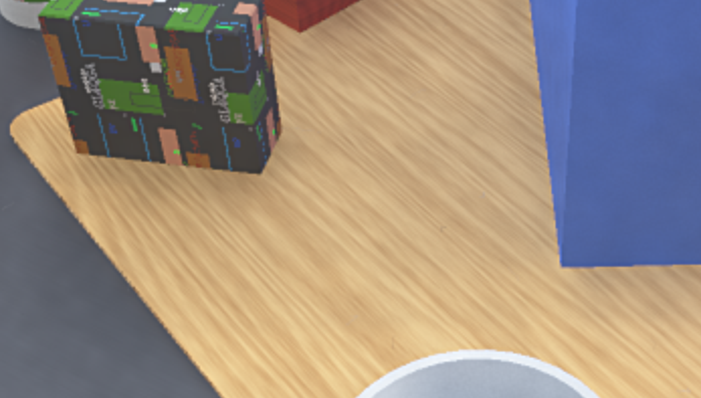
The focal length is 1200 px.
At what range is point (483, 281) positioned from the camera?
449mm

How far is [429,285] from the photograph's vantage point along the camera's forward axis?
1.474ft

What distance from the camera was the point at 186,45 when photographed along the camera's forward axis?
1.533 feet

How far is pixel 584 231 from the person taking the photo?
0.437 meters

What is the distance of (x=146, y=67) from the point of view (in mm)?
480

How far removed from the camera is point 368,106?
535 millimetres

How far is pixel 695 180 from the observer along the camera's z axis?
41.8 cm
